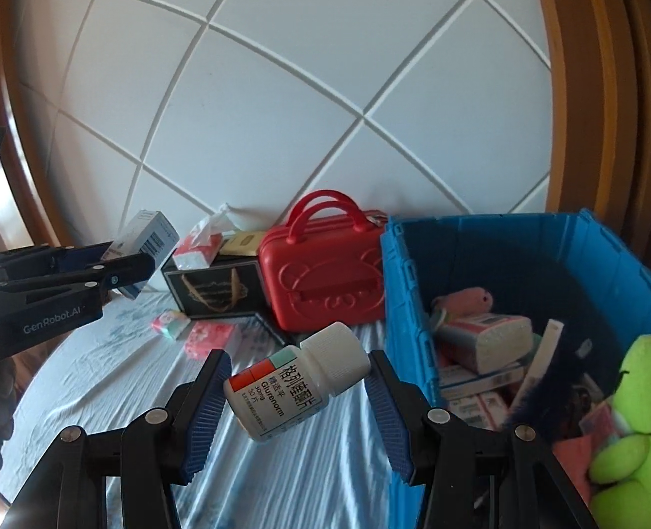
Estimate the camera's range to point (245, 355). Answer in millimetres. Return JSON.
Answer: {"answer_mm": 677}
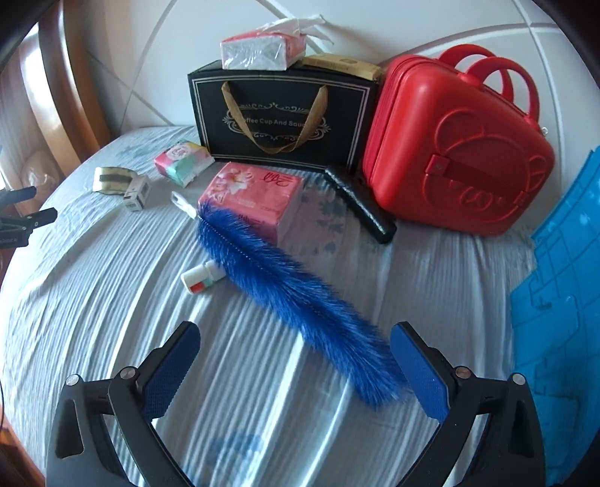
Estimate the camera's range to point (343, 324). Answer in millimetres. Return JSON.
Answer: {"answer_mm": 224}
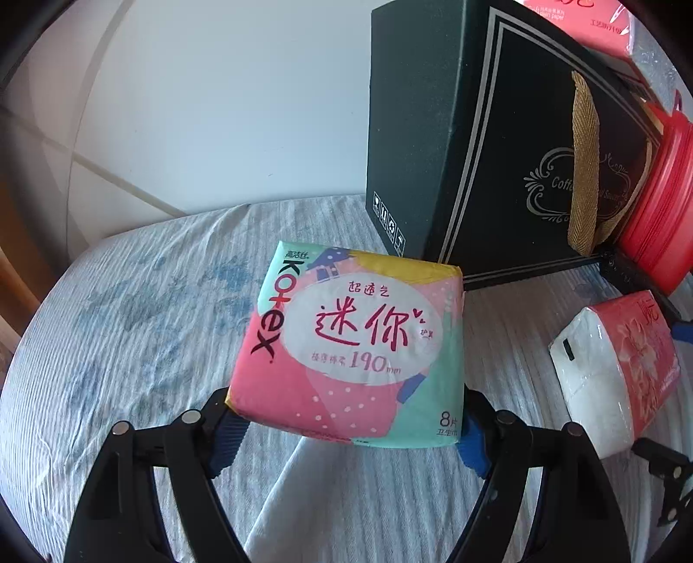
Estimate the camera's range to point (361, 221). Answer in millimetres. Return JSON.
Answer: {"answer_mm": 228}
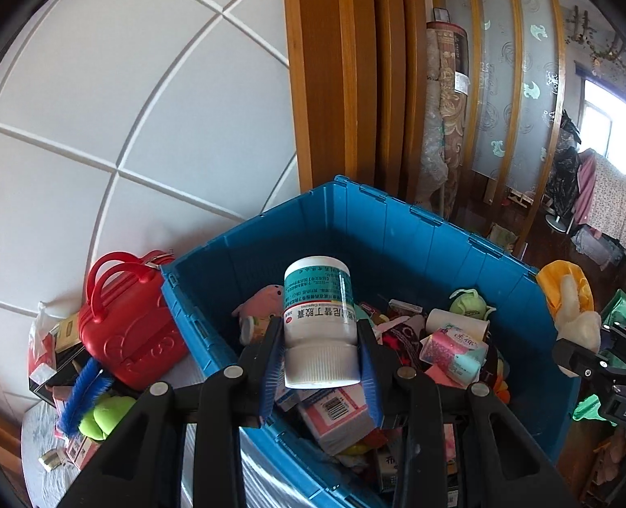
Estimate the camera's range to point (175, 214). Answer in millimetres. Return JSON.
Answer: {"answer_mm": 542}
